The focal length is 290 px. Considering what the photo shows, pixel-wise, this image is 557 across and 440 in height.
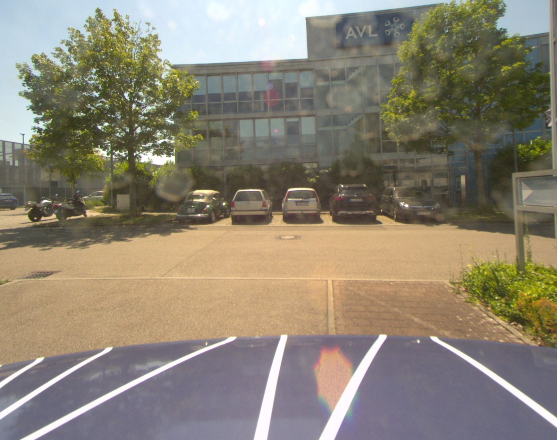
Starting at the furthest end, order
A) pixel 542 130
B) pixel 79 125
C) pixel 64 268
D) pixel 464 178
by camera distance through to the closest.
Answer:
pixel 542 130, pixel 464 178, pixel 79 125, pixel 64 268

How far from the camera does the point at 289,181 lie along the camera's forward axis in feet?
59.8

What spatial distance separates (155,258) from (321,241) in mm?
4766

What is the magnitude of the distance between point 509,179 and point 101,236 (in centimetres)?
2126

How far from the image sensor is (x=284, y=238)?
9.88 metres

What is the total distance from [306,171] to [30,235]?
13929 millimetres

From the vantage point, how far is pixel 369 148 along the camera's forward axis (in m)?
22.8

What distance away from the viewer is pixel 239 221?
14.2 metres

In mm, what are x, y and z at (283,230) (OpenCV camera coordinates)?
(199, 390, 11264)

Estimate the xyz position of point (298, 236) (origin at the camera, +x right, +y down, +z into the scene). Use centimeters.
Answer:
(70, 55, 1008)

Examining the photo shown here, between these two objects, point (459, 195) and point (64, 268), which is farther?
point (459, 195)

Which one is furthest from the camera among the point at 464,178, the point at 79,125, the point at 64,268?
the point at 464,178

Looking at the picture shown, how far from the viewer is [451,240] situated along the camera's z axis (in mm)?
8946

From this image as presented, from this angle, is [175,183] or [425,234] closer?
[425,234]

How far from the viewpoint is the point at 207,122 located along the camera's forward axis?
22053 mm

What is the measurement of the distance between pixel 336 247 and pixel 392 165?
50.9ft

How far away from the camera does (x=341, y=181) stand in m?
18.0

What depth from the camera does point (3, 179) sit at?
4057cm

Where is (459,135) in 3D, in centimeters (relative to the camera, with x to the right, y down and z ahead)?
(749, -349, 1156)

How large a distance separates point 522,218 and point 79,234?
13.1 metres

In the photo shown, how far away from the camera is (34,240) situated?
1029cm

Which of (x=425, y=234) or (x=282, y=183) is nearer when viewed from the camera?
(x=425, y=234)

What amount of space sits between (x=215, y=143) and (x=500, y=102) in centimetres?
1788
